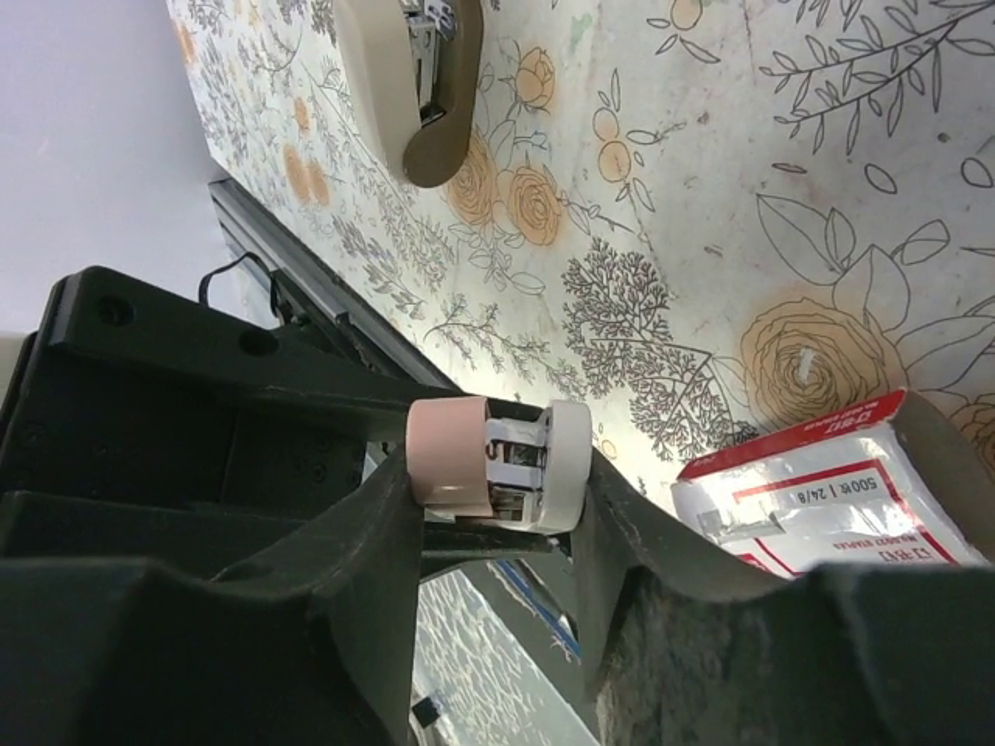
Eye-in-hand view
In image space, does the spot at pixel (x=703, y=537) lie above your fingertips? No.
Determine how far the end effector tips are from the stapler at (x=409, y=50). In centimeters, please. I'd put it at 12.8 cm.
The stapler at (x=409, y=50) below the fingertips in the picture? No.
